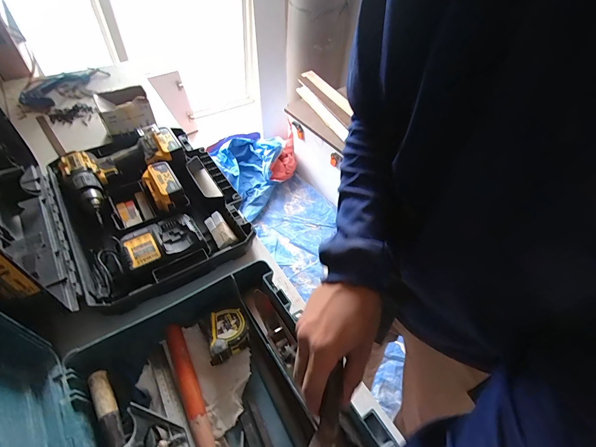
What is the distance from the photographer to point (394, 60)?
279 mm

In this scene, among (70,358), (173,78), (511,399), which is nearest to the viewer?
(511,399)

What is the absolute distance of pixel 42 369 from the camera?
16.43 inches

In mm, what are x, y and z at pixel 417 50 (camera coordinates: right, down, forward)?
(103, -150, 267)

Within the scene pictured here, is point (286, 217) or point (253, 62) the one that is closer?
point (286, 217)

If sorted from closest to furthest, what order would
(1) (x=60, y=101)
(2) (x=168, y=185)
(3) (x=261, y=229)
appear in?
(2) (x=168, y=185) → (1) (x=60, y=101) → (3) (x=261, y=229)

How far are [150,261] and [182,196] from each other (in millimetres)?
165

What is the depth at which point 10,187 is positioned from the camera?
571mm

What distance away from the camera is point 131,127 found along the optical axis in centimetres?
85.7

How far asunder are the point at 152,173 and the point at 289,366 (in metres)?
0.501

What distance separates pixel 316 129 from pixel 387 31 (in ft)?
4.330

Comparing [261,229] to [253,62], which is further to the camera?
[253,62]

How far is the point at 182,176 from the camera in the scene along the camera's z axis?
2.349ft

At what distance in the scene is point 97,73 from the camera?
3.595ft

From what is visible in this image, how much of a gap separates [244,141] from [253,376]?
1694 millimetres

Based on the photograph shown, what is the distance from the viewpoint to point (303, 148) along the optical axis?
191.5 cm

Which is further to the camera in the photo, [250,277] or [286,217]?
[286,217]

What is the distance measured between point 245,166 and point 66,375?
1.609m

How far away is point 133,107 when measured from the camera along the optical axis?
824 millimetres

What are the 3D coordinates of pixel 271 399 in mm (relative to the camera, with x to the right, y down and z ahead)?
(-43, 283, 497)

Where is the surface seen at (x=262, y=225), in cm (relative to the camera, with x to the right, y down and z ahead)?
(-19.8, 0.8, 172.5)

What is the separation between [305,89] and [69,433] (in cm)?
174.5

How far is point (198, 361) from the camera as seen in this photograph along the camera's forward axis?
51.6cm
